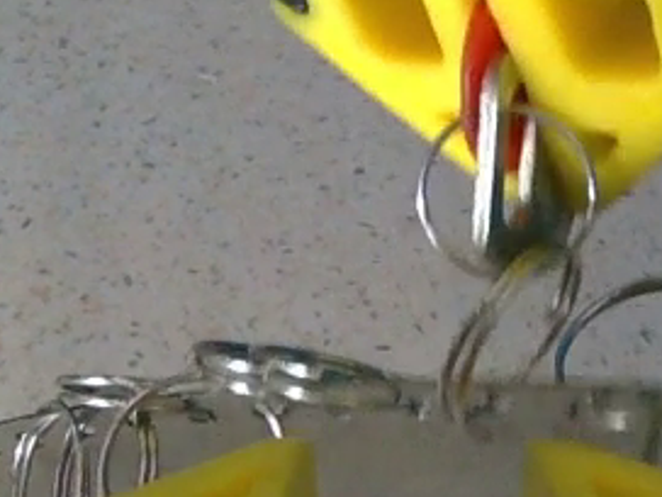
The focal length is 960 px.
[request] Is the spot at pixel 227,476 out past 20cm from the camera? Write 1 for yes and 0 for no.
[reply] 0
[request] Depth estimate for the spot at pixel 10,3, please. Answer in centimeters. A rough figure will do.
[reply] 37
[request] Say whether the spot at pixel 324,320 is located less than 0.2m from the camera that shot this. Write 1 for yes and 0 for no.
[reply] 0
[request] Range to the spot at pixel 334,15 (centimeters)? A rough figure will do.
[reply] 10
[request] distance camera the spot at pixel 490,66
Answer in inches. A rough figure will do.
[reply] 3
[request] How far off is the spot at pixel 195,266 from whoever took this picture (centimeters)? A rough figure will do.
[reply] 31
